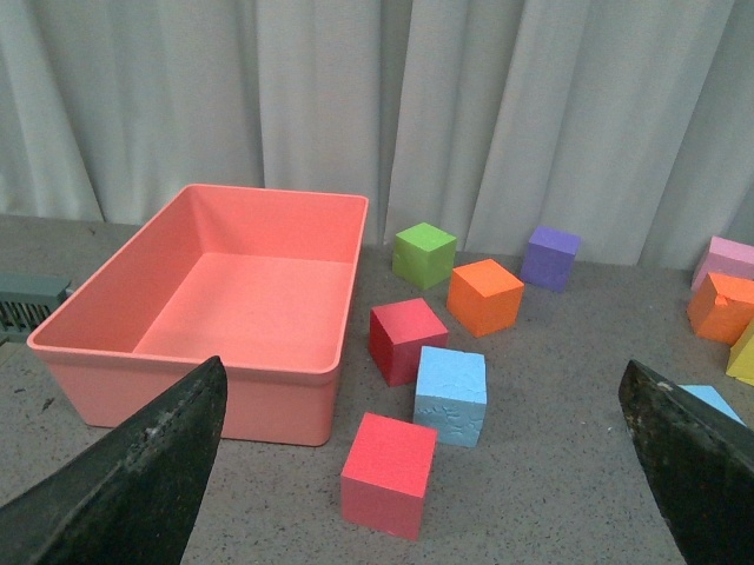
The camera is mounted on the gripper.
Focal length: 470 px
Input: To pick up the bright red foam cube located at [389, 464], how wide is it across? (in centimetres) Digits only.
Output: 6
Input: How far does the camera sit from the bright red foam cube located at [389, 464]? (in centimetres) Digits only.
Output: 34
